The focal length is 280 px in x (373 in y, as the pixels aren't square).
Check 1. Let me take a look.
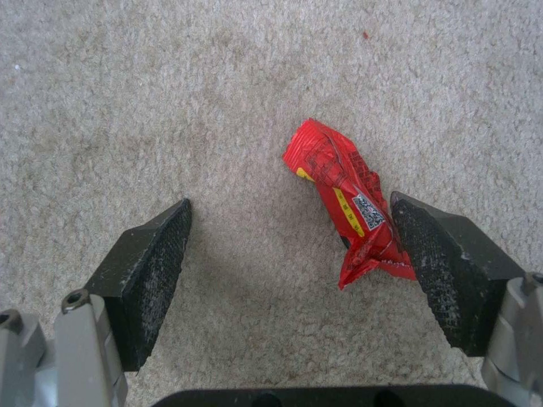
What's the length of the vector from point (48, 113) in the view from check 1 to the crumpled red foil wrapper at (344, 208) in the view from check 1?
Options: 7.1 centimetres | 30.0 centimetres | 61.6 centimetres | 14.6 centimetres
14.6 centimetres
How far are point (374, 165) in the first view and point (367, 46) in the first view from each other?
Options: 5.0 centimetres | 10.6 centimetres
5.0 centimetres
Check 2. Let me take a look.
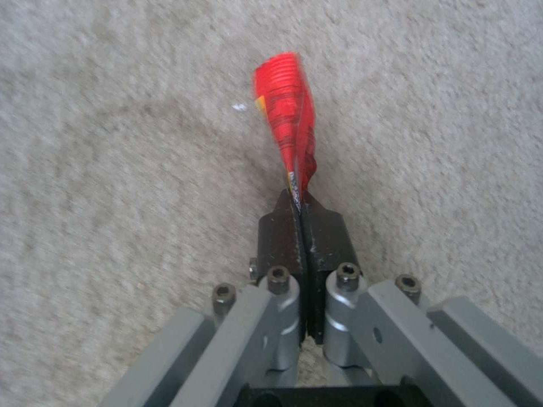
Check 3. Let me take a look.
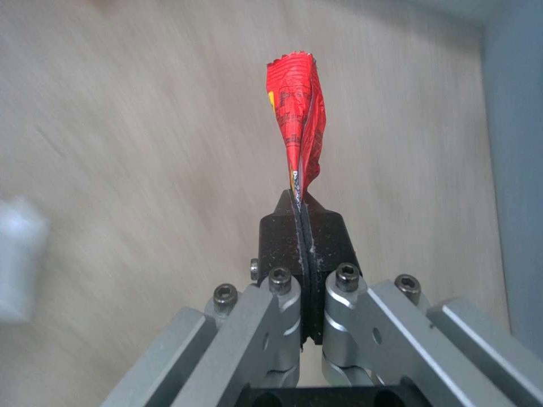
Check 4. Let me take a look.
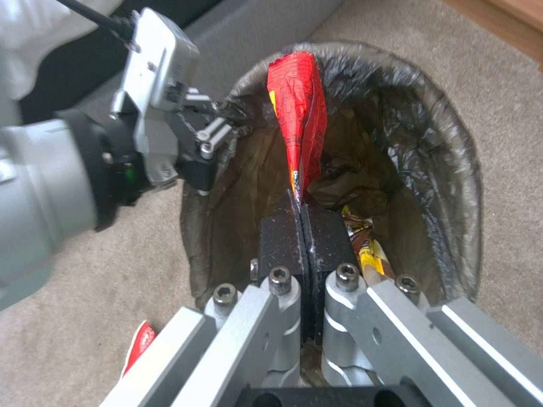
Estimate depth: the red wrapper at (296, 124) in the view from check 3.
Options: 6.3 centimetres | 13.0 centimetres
13.0 centimetres
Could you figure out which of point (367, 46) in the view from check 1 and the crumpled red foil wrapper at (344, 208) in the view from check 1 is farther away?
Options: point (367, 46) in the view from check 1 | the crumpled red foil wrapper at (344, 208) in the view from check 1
point (367, 46) in the view from check 1
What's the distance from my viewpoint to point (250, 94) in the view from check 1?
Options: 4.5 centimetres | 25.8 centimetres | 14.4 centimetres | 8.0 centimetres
14.4 centimetres
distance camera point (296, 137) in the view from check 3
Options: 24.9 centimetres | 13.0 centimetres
13.0 centimetres
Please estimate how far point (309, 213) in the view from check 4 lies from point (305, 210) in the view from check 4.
0.3 centimetres
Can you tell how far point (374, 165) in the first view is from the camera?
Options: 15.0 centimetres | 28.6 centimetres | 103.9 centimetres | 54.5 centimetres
15.0 centimetres
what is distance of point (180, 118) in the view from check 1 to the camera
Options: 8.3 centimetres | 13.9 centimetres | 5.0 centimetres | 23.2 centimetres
13.9 centimetres
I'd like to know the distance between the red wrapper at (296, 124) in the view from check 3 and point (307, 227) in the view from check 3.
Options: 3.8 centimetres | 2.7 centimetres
3.8 centimetres
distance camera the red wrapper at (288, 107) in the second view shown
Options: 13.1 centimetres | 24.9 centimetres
13.1 centimetres
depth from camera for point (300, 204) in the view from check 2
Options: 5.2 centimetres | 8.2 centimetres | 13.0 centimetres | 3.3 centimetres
13.0 centimetres
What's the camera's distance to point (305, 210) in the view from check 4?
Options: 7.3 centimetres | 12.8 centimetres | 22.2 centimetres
12.8 centimetres
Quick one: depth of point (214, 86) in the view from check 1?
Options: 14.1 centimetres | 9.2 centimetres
14.1 centimetres
